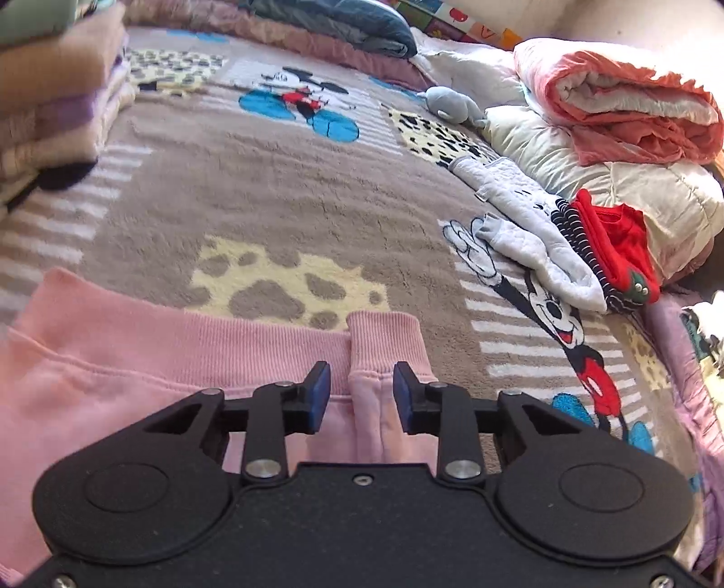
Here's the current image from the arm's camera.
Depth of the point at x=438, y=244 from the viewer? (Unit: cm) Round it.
around 34 cm
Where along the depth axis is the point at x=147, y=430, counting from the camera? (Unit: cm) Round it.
around 6 cm
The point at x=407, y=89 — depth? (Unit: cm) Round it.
around 91 cm
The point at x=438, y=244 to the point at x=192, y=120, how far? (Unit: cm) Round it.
around 31 cm
